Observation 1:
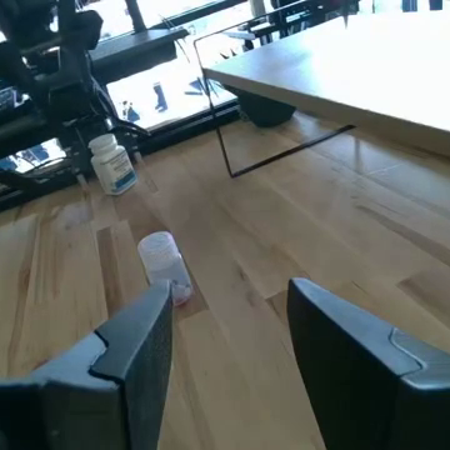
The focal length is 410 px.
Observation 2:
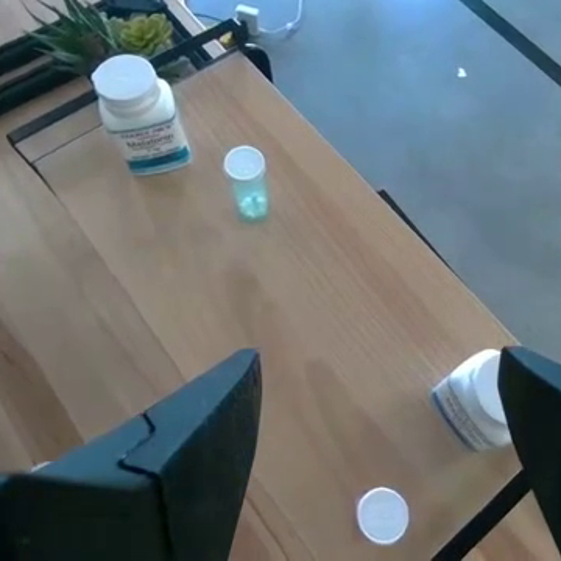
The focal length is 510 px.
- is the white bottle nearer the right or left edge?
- left
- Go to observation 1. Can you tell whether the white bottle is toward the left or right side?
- left
